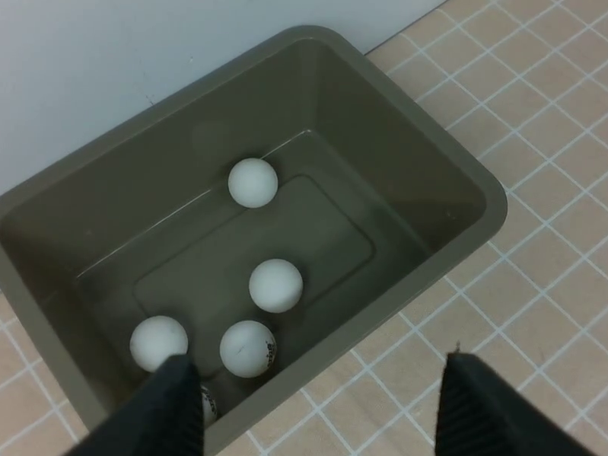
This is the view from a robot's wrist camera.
**Determine the physical width of the table tennis ball at (275, 284). Give it in cm.**
3.9

**Judging by the image, how wide do you think the box at (462, 242) is? Give it in cm.**
30.6

**Depth to the box at (462, 242), please. Give it in cm.**
44.7

**Judging from the image, how far is the table tennis ball at (275, 284) from the box at (462, 242)? Give it in cm.**
13.4

**What's the z-distance of the table tennis ball at (275, 284) from the camera? Give it in cm.**
49.0

